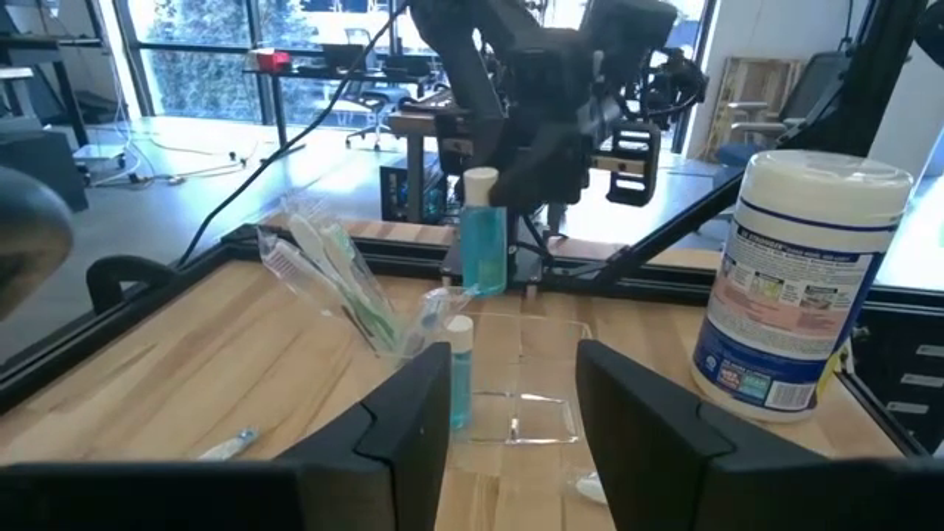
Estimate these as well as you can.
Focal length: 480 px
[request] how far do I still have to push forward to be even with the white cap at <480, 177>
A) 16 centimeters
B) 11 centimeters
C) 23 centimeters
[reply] C
